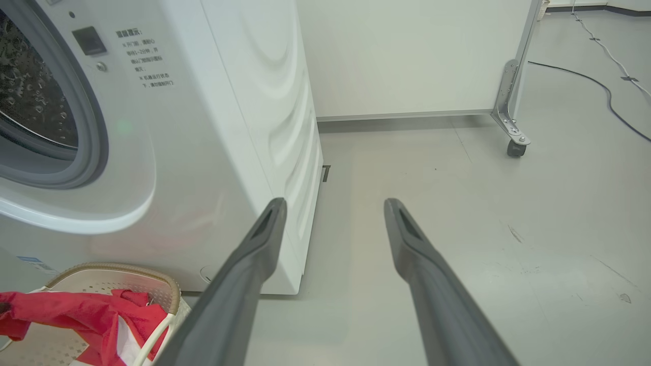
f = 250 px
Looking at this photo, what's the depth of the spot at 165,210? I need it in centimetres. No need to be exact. Approximately 29 centimetres.
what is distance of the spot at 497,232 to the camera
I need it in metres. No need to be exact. Approximately 0.50 metres.
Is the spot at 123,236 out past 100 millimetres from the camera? Yes.
